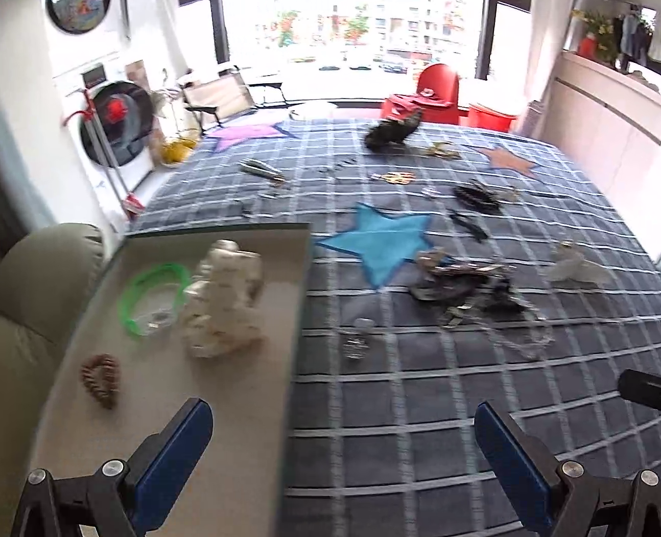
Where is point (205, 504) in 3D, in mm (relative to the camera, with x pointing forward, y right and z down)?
(143, -80, 141)

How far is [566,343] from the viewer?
0.21 meters

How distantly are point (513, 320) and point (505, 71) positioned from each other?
87.64 inches

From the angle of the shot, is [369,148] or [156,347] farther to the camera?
[369,148]

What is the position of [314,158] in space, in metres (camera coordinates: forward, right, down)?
(0.453, -0.025, -0.166)

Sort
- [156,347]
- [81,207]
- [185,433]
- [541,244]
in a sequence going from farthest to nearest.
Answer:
[81,207], [541,244], [156,347], [185,433]

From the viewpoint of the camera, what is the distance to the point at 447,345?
221mm

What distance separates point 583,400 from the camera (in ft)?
0.57

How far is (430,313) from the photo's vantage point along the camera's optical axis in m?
0.24

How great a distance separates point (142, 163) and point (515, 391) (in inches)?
83.51

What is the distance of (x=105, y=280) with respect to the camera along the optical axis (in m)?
0.26

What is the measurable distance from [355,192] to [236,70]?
170.7 cm

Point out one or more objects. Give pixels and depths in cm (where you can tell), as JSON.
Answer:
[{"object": "green bracelet", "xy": [150, 301]}, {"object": "spotted scrunchie", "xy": [222, 304], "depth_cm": 20.6}, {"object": "tray", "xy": [237, 452], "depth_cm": 16.9}]

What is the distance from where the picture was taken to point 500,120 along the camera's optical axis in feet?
5.17

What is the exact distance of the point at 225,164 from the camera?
46.4 centimetres

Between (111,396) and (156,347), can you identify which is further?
(156,347)

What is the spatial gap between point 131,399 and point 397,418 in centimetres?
19.8

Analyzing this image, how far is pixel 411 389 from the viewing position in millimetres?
199
